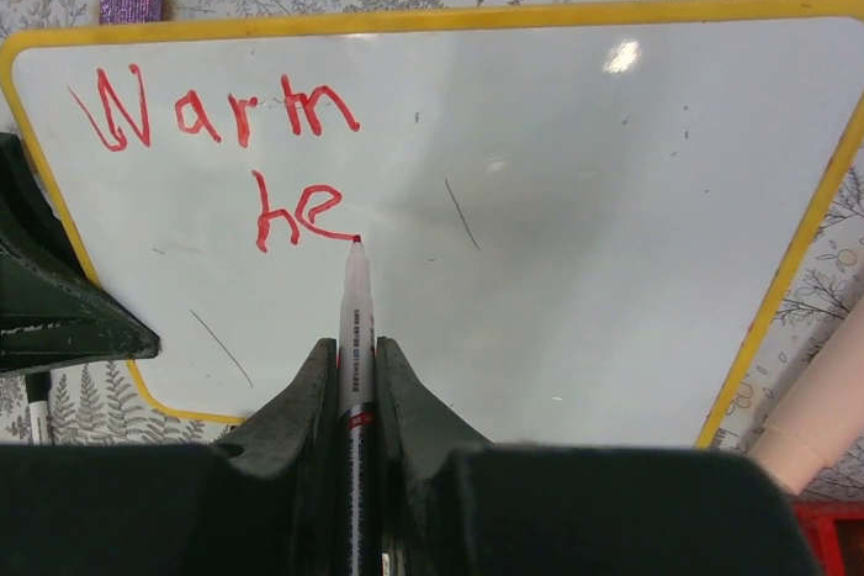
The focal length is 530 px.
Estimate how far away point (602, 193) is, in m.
0.19
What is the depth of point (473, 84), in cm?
17.5
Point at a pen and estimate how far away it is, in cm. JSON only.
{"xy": [356, 551], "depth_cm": 8.4}
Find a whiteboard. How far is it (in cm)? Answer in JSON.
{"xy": [567, 172], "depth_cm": 18.6}
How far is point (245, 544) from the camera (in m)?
0.05
